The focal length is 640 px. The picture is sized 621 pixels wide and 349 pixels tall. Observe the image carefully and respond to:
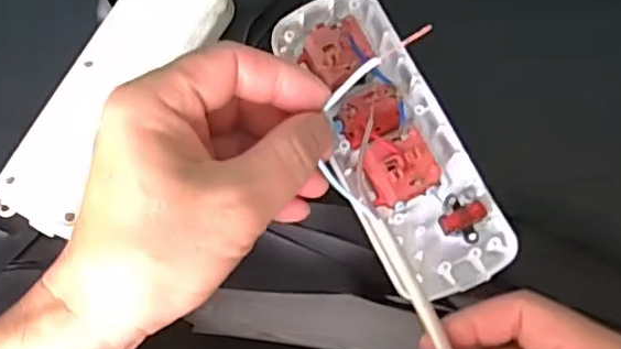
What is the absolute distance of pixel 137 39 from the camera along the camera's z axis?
0.328 meters

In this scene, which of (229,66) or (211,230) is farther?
(229,66)

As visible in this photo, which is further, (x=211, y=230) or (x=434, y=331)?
(x=434, y=331)

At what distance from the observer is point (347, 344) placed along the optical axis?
33.9 centimetres

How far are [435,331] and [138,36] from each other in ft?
0.675

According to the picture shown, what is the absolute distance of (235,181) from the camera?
21.8 cm

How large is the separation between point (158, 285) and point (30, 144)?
0.492 ft

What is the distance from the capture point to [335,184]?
10.83 inches

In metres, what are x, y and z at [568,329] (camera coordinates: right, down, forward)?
(0.101, 0.063, 0.273)

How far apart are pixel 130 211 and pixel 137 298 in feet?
0.096

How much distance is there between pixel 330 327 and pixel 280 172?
5.62 inches

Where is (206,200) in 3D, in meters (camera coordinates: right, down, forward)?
(-0.036, 0.009, 0.210)

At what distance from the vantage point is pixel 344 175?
0.316 metres

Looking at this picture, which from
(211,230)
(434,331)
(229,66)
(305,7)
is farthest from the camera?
(305,7)

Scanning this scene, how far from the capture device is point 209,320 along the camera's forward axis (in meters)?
0.337

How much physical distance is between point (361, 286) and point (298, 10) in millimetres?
146

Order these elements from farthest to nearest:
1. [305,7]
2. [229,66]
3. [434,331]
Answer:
[305,7], [434,331], [229,66]

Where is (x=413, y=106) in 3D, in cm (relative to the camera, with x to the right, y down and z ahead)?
(4.9, -3.3, 33.4)

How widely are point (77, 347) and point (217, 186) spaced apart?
0.072 metres

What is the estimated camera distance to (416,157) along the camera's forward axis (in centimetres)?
31.1

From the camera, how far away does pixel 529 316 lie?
0.281 meters

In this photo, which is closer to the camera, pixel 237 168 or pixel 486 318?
pixel 237 168

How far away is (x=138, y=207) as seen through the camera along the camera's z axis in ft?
0.673
